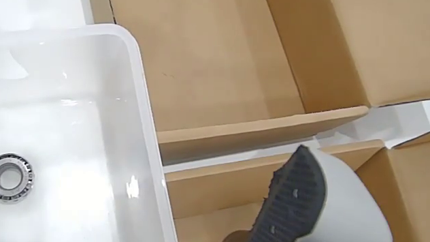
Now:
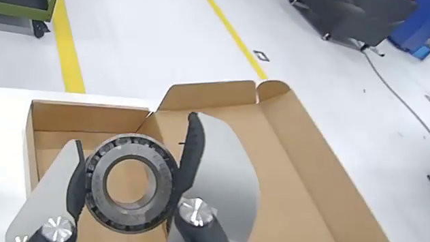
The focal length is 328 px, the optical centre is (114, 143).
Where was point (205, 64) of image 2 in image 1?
out of view
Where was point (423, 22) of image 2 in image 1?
out of view
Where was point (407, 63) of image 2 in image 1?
out of view
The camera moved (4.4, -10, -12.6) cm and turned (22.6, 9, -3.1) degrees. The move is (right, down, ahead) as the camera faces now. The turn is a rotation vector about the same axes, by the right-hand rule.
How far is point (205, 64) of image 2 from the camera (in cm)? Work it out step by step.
In image 1: out of view, so can't triangulate
Depth ≈ 211.0 cm
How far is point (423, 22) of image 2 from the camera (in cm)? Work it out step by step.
In image 1: out of view, so can't triangulate
Depth ≈ 375.3 cm
